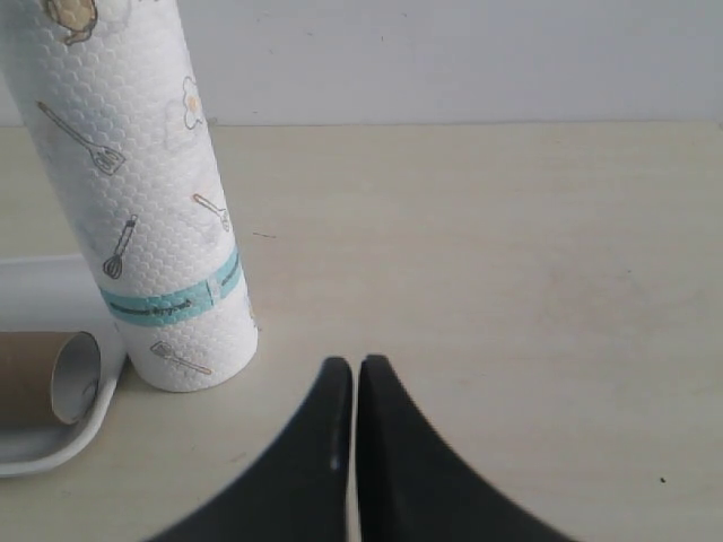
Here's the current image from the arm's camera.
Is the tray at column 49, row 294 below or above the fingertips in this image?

Above.

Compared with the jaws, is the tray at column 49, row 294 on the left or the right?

Left.

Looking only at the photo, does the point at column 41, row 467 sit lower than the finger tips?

Yes.

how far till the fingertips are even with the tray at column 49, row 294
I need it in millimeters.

286 mm.

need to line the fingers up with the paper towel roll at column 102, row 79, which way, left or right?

Left.

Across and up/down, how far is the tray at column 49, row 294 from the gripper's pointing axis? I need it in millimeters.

230 mm left / 109 mm down.

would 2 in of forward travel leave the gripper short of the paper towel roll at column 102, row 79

Yes.

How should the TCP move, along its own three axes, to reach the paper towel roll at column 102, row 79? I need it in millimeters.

104 mm left / 56 mm up / 141 mm forward.

